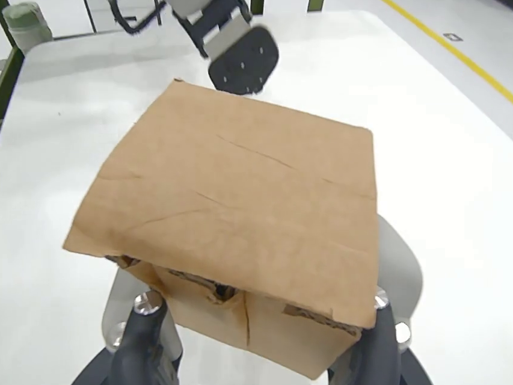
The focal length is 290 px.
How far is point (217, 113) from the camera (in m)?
0.10
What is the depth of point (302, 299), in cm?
6.9
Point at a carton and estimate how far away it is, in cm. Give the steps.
Location: (242, 203)
Opposite edges: (107, 159), (377, 269)
Apparent size = √((377 − 107)² + (269 − 159)²) = 292 px
Actual size ≈ 8.3 cm
Distance from the camera = focal length × actual size ÷ apparent size = 290 × 8.3 ÷ 292 = 8.2 cm
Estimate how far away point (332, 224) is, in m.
0.08
